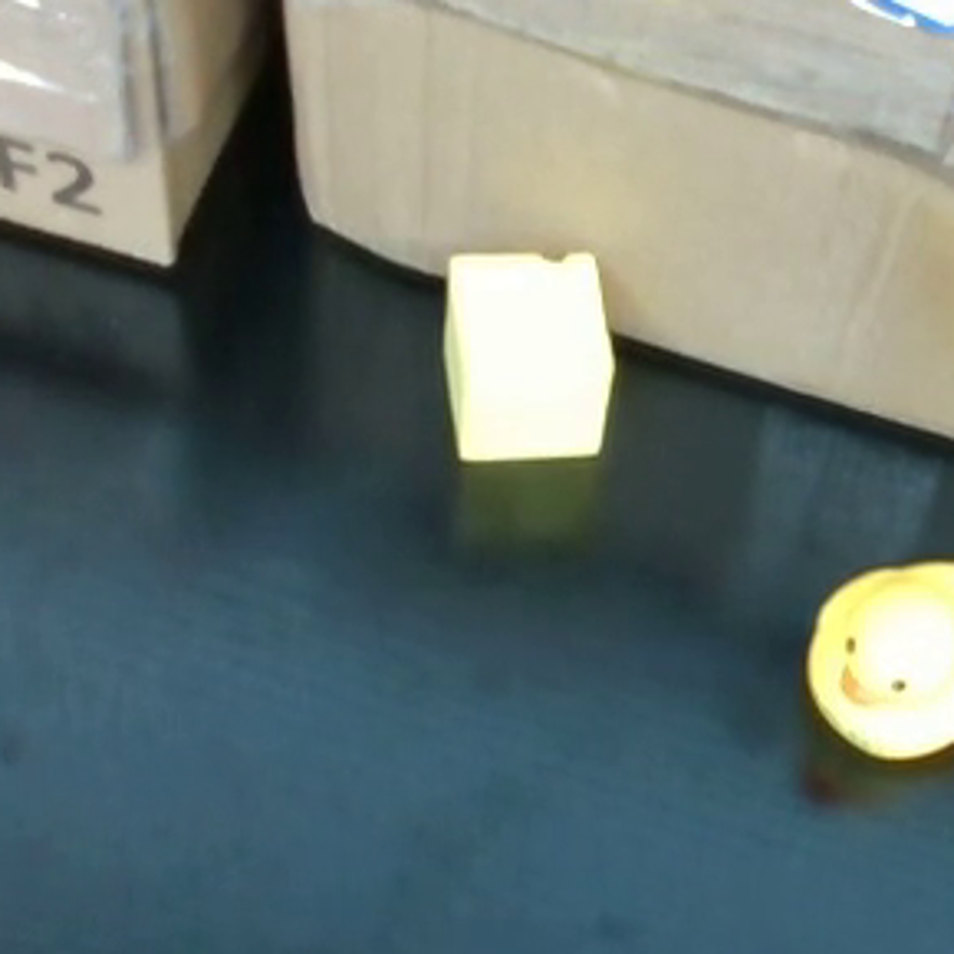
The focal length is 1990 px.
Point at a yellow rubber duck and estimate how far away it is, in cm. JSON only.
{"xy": [906, 652], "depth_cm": 45.8}
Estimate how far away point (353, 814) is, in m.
0.450
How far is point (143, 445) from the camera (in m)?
0.481
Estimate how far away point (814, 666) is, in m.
0.484
